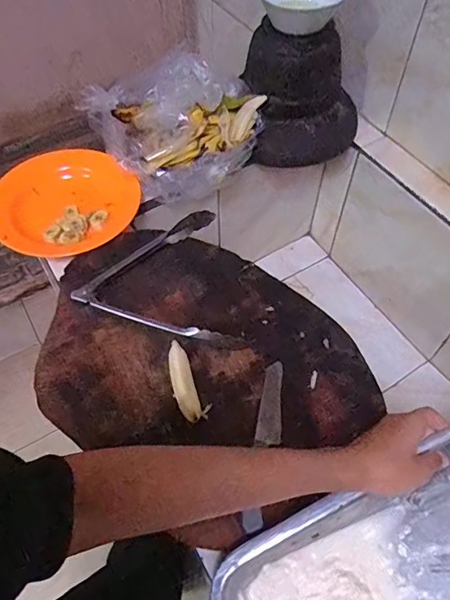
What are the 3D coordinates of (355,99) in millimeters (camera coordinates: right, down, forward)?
(226, -347, 819)

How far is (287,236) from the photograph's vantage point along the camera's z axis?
1.002 meters

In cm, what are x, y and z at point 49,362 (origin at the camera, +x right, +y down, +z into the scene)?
(-19.7, 7.1, 53.3)

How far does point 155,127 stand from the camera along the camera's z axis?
71.4cm

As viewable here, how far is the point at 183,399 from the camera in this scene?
489 mm

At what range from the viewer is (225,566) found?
16.33 inches

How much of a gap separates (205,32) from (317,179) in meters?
0.587

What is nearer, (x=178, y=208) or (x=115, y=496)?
(x=115, y=496)

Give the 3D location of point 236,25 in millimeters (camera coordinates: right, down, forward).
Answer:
(28, -675, 1165)

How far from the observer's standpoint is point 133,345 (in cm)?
54.4

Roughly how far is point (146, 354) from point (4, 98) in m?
0.850

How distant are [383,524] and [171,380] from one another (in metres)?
0.249

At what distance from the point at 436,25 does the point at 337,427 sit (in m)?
0.562

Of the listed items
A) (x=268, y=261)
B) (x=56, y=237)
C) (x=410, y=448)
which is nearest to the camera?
(x=410, y=448)

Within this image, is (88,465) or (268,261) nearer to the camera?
(88,465)

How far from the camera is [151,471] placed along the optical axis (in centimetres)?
33.6

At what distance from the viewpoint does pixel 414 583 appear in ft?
1.372

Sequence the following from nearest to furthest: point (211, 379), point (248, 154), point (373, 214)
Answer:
point (211, 379) < point (248, 154) < point (373, 214)

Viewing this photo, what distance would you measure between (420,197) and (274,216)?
27.6 cm

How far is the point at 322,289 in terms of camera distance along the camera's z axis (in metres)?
0.981

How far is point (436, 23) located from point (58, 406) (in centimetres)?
69.7

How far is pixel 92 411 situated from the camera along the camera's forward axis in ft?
1.657

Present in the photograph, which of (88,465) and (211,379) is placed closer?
(88,465)
